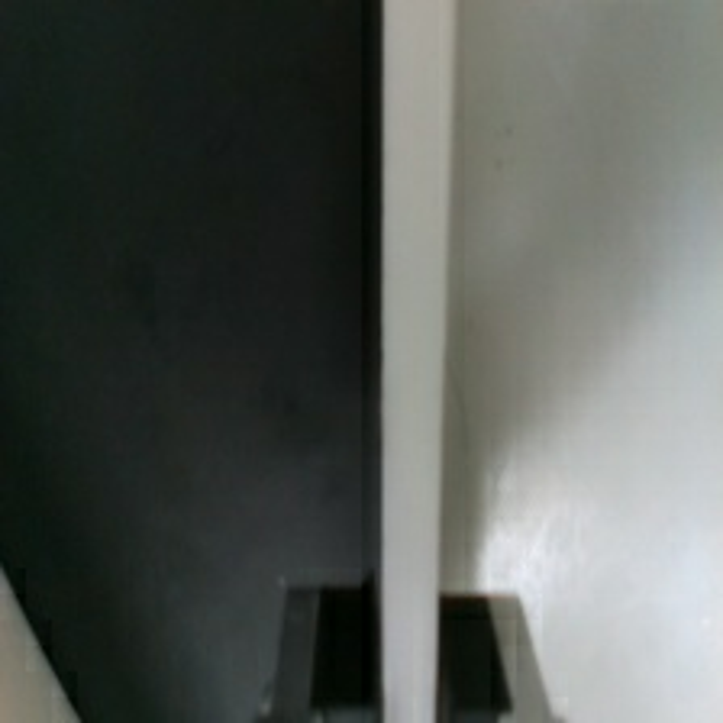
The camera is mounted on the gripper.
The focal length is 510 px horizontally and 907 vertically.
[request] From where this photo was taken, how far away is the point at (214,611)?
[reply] I'd say 111 mm.
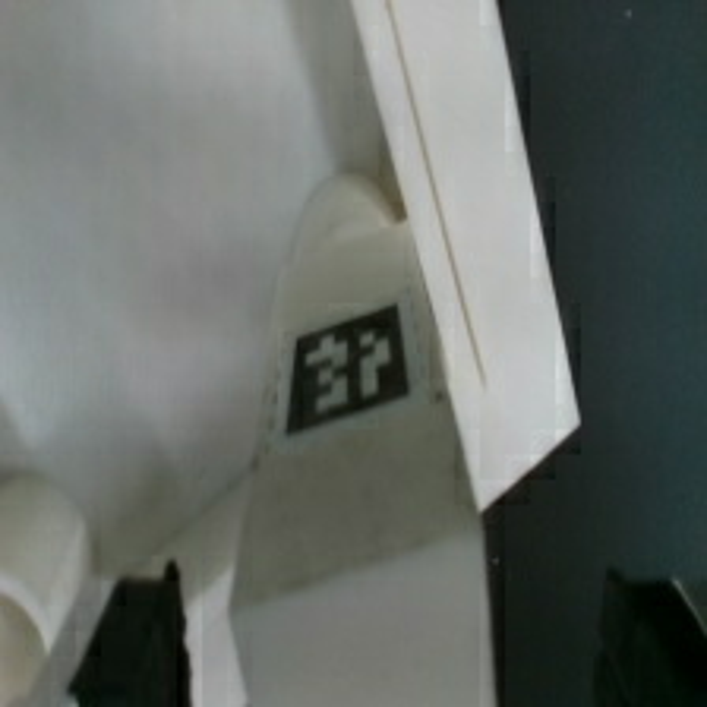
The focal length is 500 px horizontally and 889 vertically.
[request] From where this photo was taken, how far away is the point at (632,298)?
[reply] I'd say 164 mm.
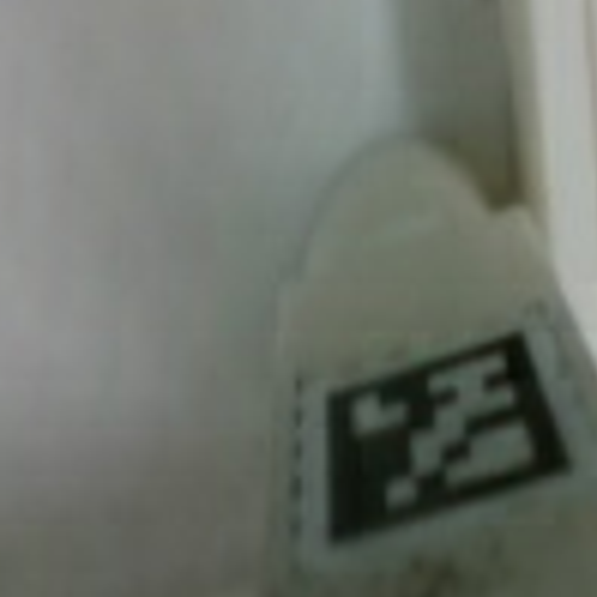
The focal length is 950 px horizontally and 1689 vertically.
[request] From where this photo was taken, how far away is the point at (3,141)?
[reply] I'd say 143 mm.
